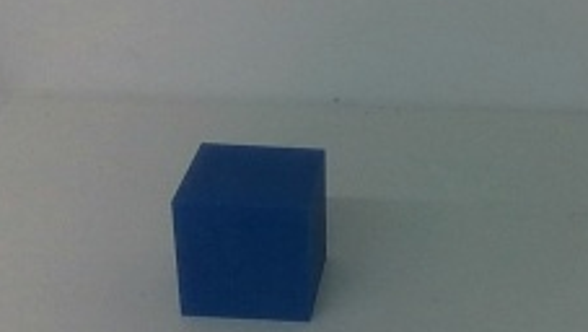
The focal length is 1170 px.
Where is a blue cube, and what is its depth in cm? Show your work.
Location: (249, 203)
Edges: (244, 318), (252, 147)
Size in pixels = √((252 - 244)² + (318 - 147)²) = 171 px
Physical size ≈ 6.9 cm
Distance = focal length · physical size / size in pixels = 1170 · 6.9 / 171 = 47.2 cm
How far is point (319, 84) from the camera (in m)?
0.636
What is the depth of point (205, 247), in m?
0.439
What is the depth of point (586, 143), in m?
0.604
